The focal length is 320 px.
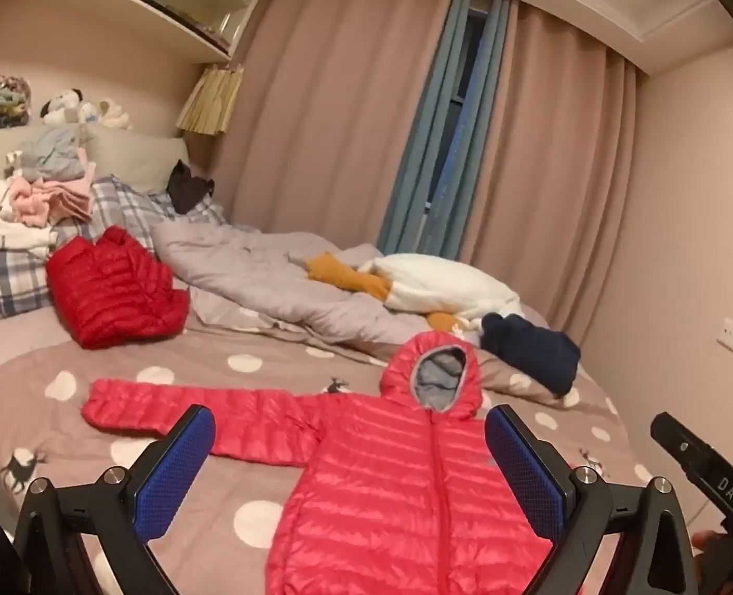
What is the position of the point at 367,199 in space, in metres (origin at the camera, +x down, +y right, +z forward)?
(-0.459, 0.005, 1.444)

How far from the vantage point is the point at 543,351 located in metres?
0.729

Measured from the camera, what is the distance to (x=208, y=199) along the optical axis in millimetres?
1275

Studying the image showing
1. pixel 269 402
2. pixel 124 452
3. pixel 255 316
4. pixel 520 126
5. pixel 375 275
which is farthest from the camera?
pixel 520 126

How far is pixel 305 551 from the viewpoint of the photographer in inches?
8.73

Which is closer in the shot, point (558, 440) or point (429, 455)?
point (429, 455)

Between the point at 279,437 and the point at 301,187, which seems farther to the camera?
the point at 301,187

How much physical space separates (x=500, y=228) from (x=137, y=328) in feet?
4.632

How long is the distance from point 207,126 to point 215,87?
22.2 centimetres

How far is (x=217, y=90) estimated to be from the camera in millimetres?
1227

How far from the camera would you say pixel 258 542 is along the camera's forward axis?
0.790ft

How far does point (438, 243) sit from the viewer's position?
1412 millimetres

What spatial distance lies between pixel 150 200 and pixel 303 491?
3.722 ft

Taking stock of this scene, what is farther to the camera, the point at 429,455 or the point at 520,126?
the point at 520,126

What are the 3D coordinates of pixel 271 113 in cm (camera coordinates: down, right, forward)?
(-94.0, -46.5, 137.6)

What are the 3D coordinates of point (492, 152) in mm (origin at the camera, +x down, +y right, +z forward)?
(-660, 574, 1266)

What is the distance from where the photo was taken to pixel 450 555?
25.7cm

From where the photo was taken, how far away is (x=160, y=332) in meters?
0.515

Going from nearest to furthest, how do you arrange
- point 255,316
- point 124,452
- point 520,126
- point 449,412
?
point 124,452 → point 449,412 → point 255,316 → point 520,126

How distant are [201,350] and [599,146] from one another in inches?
74.12

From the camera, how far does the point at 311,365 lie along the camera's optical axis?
622 mm

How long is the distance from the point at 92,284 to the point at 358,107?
52.83 inches

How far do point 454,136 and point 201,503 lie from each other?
1561 millimetres
